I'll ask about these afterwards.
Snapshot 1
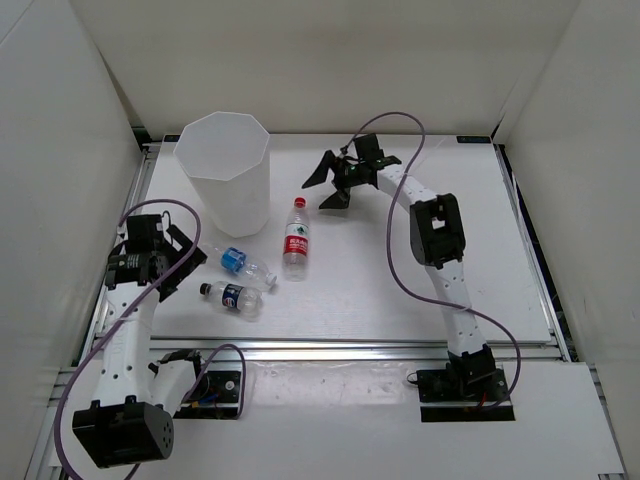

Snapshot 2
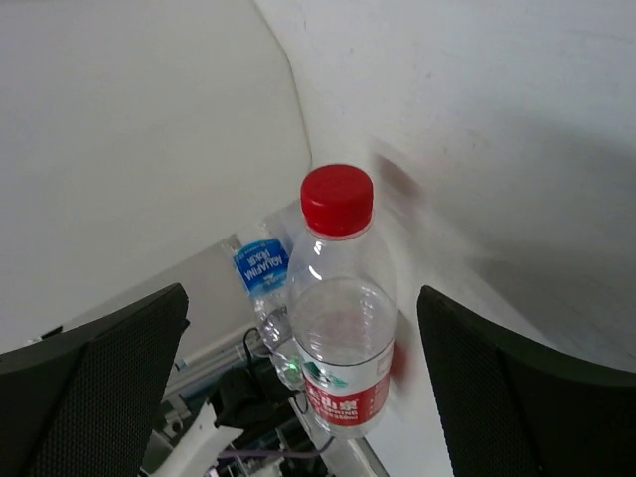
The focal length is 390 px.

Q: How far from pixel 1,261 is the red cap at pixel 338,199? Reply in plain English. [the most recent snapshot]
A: They're about 172mm apart.
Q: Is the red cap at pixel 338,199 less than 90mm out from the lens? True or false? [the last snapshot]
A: False
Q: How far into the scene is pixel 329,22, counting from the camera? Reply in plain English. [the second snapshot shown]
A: 173mm, roughly.
